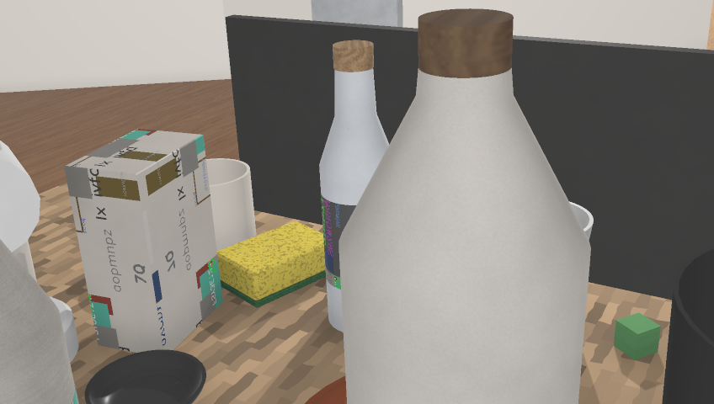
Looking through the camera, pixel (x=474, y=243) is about 251 mm away.
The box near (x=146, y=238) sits 602 mm from the camera.
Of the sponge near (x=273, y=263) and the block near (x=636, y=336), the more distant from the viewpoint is the sponge.
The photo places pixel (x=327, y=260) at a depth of 656 mm.
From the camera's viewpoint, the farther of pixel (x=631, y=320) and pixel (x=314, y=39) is pixel (x=314, y=39).
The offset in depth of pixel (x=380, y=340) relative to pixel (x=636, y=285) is -783 mm.
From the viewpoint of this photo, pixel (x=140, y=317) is 635 mm away.
